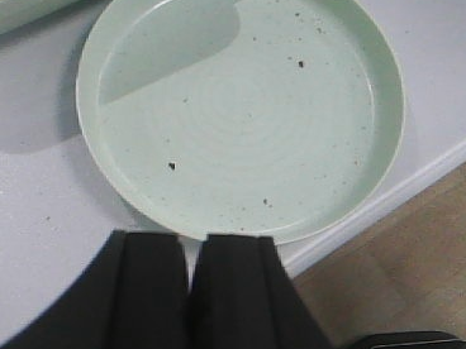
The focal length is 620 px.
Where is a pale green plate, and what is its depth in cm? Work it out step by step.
Pixel: (241, 92)
Endpoints: (77, 90), (403, 105)
Apparent size = √((403 - 77)² + (105 - 90)²) = 326 px
Physical size ≈ 18.7 cm
Distance from the camera = focal length × physical size / apparent size = 620 × 18.7 / 326 = 35.6 cm
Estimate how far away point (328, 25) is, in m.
0.40
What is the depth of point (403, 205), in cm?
36.3
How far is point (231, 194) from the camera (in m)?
0.35
